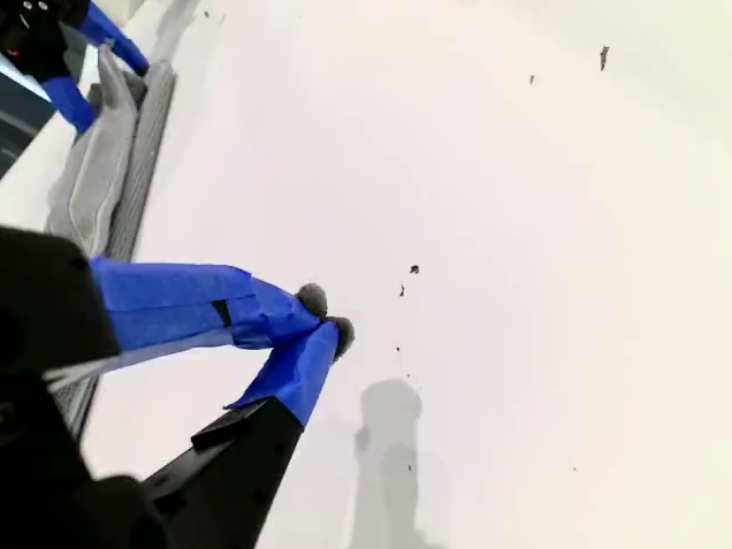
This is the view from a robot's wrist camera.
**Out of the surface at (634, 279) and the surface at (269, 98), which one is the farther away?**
the surface at (269, 98)

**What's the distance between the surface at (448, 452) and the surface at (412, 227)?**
approximately 8.1 centimetres

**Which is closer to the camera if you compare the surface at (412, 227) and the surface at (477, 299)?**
the surface at (477, 299)

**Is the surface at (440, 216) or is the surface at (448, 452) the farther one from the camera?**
the surface at (440, 216)

